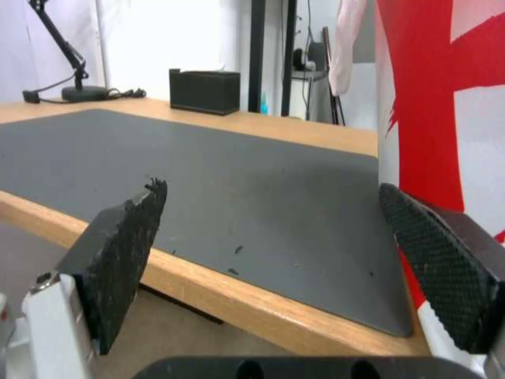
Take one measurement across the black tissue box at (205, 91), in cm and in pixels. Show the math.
True size ≈ 22.9 cm
Edge pixels: (170, 90), (239, 93)
Size in the image = √((239 − 170)² + (93 − 90)²) = 69 px
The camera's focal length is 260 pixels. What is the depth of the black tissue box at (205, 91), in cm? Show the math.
Depth = focal length × true size / size in the image = 260 × 22.9 / 69 = 86.3 cm
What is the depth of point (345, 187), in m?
0.407
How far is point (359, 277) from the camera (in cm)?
24.1
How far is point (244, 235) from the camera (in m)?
0.295
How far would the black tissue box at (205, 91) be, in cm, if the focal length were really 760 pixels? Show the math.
Depth = focal length × true size / size in the image = 760 × 22.9 / 69 = 252.2 cm
